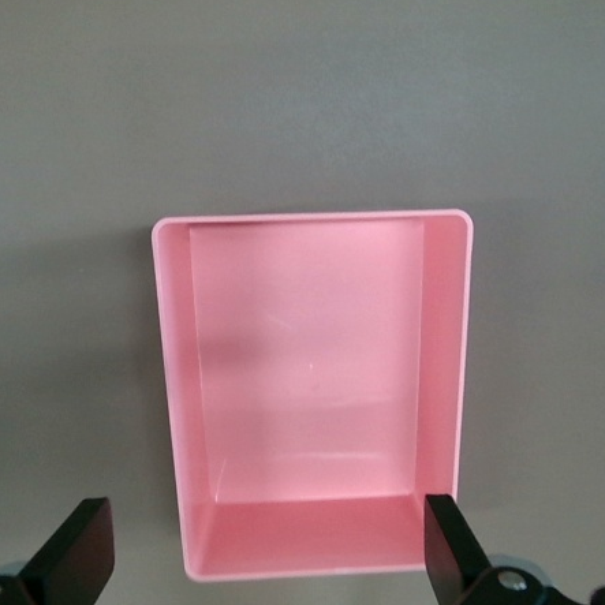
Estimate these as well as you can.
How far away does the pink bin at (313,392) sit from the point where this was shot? 53.3 cm from the camera.
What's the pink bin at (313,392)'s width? The pink bin at (313,392): about 24.3 cm.
